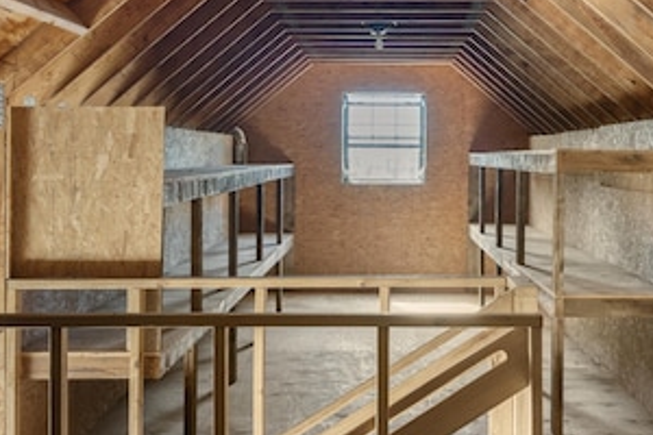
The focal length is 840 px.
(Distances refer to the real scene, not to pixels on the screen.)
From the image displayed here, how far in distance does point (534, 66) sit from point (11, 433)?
16.9 ft

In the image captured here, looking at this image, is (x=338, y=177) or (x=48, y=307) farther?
(x=338, y=177)

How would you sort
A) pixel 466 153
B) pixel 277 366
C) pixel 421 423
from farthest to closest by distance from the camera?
pixel 466 153
pixel 277 366
pixel 421 423

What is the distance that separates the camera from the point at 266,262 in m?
8.04

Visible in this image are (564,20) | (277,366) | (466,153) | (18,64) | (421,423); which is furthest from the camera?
(466,153)

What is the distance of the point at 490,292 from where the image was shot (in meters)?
9.91

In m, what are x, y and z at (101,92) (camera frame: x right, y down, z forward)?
(-1.46, -0.82, 5.59)

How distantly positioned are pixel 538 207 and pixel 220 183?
5.47 m

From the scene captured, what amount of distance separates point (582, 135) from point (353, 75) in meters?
3.91

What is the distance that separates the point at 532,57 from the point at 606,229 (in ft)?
5.31

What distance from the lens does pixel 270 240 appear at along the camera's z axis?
10252mm

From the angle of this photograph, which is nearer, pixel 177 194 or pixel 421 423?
pixel 421 423

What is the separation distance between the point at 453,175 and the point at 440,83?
125 centimetres

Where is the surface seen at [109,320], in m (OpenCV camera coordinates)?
(-0.62, 0.29, 2.51)

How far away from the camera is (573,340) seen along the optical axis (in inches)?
312

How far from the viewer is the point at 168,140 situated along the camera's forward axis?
7.48 metres

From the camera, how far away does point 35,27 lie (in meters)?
4.34

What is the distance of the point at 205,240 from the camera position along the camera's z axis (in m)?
9.27

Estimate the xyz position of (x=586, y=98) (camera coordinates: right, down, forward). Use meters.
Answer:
(2.22, -1.01, 7.01)

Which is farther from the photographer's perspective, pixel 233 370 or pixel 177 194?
pixel 233 370

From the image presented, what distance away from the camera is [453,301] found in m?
9.87

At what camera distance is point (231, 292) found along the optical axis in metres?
6.39

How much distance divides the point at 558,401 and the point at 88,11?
348cm
